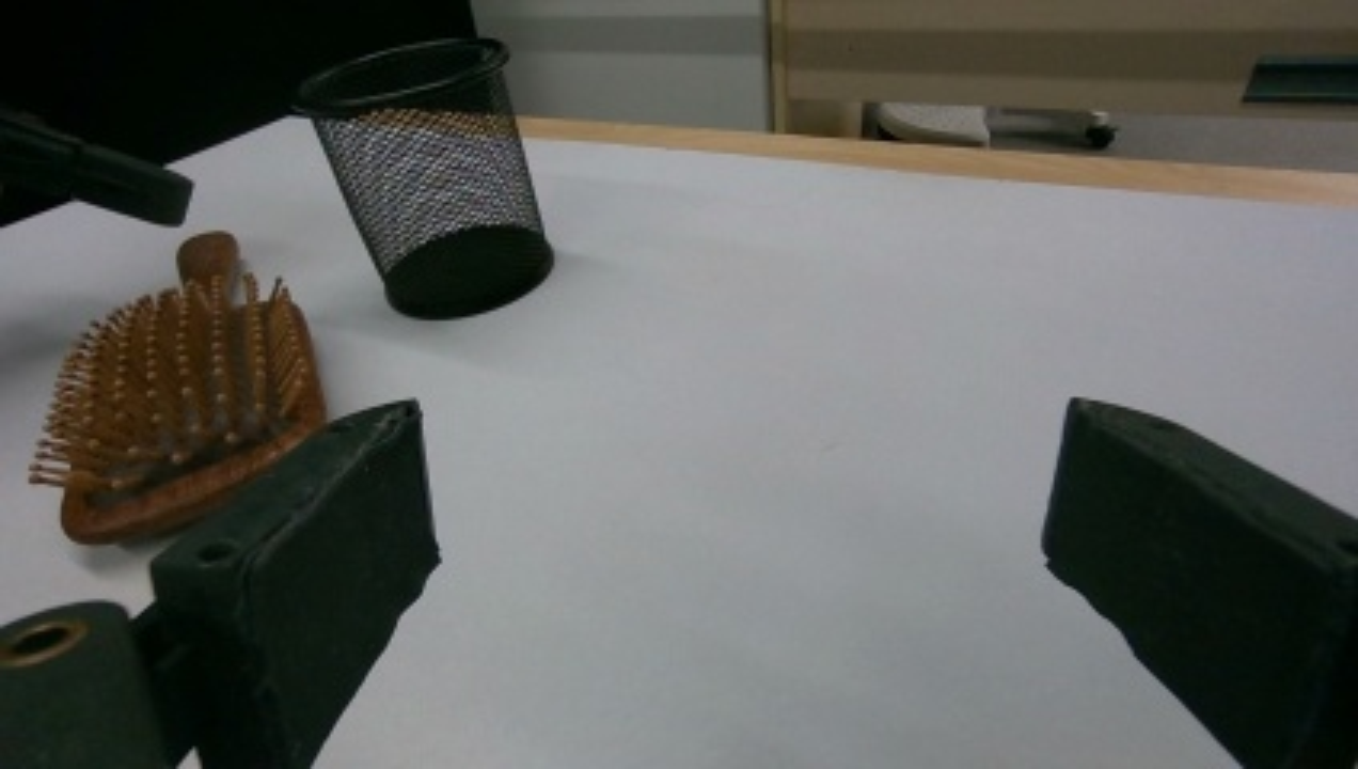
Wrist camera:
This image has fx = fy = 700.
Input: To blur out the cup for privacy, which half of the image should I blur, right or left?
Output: Left
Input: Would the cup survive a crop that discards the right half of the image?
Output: Yes
